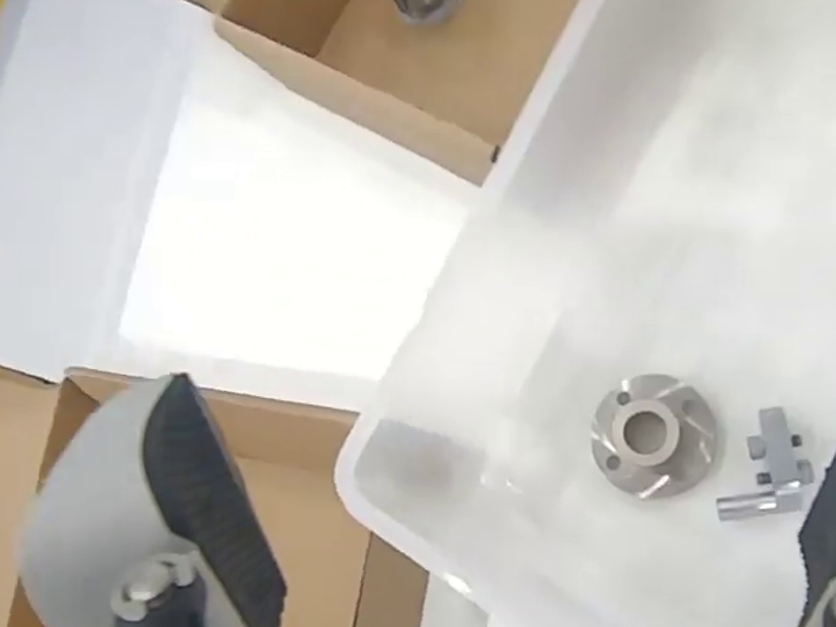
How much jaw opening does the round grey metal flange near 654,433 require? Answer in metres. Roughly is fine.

0.05 meters

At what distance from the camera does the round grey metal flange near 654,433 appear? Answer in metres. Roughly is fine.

0.29 meters

